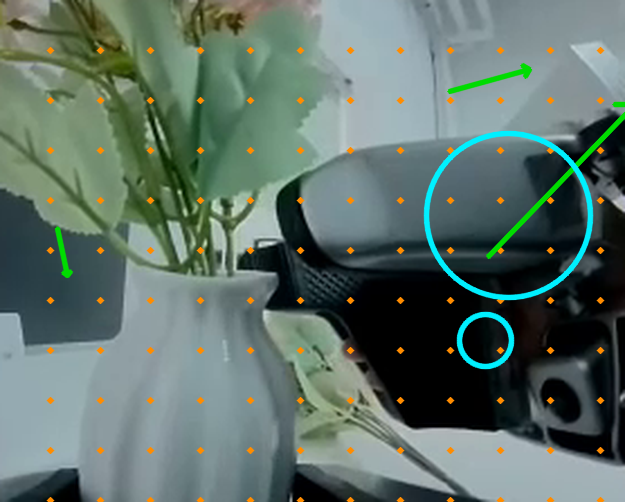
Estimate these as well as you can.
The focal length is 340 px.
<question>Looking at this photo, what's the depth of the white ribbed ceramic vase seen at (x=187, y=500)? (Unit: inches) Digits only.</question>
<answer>2.1</answer>
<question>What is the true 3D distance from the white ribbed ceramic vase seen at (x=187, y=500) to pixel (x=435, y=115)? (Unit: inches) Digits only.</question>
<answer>104.4</answer>
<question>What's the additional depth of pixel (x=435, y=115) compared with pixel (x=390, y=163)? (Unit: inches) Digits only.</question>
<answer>90.0</answer>
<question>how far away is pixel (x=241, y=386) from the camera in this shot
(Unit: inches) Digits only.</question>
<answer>2.5</answer>
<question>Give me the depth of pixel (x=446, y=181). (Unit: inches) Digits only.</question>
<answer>3.4</answer>
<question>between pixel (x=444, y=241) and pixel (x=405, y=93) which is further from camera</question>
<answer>pixel (x=405, y=93)</answer>
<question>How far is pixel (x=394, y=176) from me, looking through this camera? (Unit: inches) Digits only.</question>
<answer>3.4</answer>
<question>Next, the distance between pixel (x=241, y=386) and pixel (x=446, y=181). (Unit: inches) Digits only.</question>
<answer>2.6</answer>
